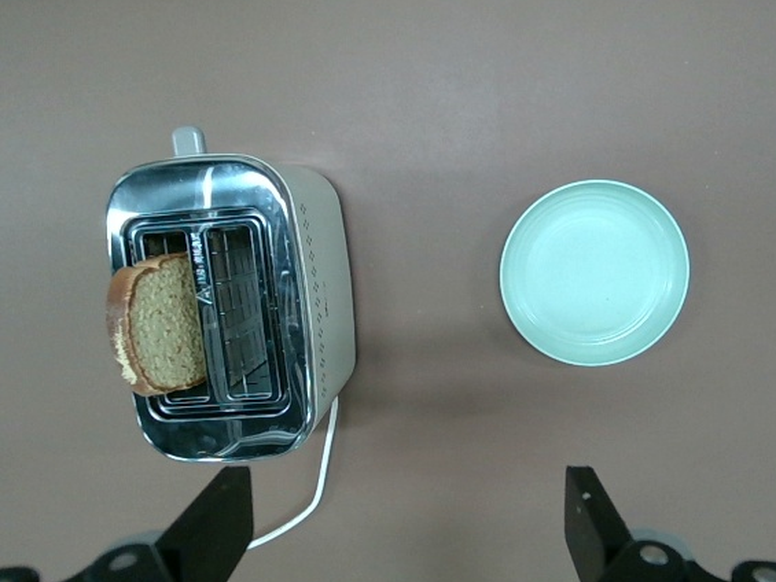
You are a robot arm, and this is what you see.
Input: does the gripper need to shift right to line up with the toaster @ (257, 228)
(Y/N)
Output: N.
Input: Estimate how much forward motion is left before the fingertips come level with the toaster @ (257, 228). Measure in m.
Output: About 0.253 meters, forward only.
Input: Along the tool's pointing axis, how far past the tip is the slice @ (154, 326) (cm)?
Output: Around 23.4 centimeters forward.
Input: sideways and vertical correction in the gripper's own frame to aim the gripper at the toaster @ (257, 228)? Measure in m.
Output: It's 0.134 meters left and 0.077 meters up.
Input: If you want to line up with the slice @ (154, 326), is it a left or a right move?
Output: My answer: left.
